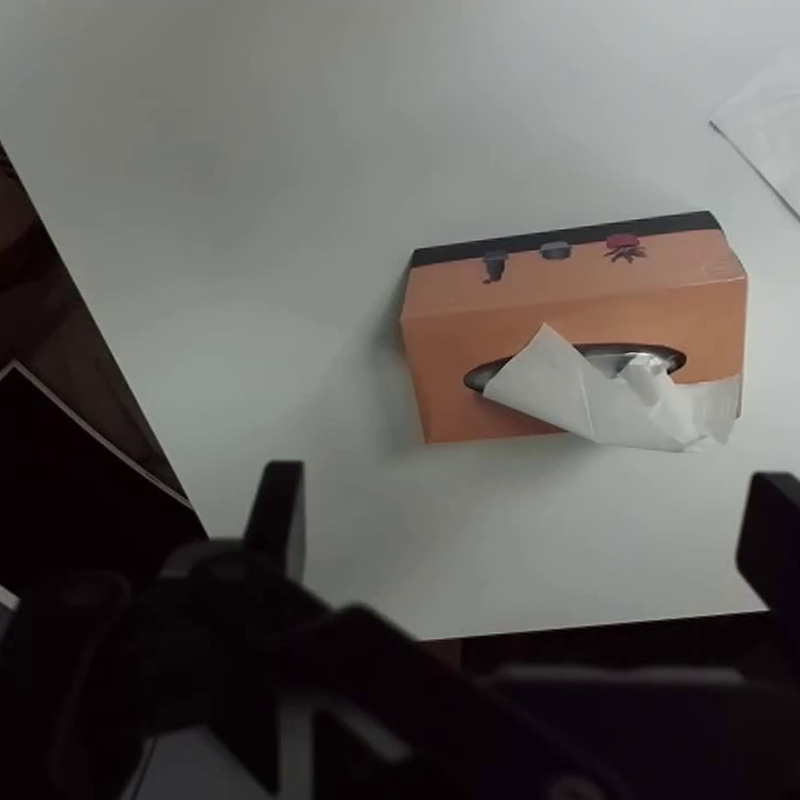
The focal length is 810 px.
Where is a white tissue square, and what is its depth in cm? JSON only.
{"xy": [602, 405], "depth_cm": 52.6}
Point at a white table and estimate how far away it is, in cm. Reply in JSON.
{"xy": [238, 167], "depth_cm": 66.4}
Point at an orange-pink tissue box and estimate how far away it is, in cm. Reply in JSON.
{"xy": [569, 293], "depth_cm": 56.5}
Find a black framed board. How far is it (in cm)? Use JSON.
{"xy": [38, 477], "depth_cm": 152.8}
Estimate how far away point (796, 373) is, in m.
0.711
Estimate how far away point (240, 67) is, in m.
0.619
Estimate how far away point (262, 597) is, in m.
0.110
